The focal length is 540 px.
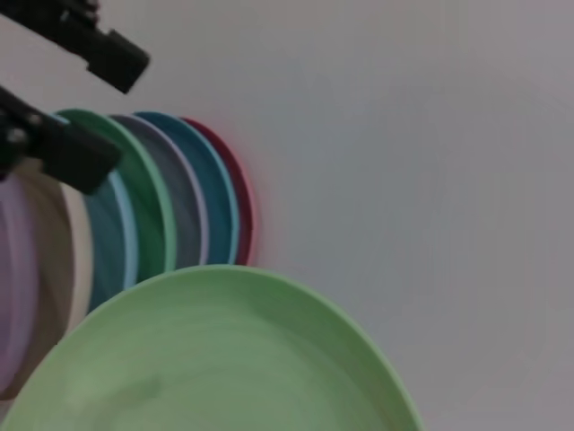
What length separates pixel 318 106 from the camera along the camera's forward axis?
448mm

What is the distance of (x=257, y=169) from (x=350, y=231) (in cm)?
10.0

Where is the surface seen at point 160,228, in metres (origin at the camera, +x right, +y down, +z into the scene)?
(-0.093, 0.008, 0.379)

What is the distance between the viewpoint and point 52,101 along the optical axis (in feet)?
1.894

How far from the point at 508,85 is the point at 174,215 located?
25.7 centimetres

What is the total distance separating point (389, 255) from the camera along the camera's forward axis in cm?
42.2

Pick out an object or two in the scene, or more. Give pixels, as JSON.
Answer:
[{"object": "plate", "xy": [216, 360]}]

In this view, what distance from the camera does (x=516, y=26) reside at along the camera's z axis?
0.378 metres

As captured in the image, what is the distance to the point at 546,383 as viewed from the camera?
37.6 centimetres

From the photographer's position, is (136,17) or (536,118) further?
(136,17)

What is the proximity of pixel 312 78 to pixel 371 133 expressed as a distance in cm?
7.0

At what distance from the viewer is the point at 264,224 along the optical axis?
1.542ft

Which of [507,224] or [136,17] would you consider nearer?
[507,224]

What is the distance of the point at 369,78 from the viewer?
429mm

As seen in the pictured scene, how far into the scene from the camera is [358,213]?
0.433m

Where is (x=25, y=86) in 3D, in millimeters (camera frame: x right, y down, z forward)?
(-289, -140, 592)

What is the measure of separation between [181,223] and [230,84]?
147mm
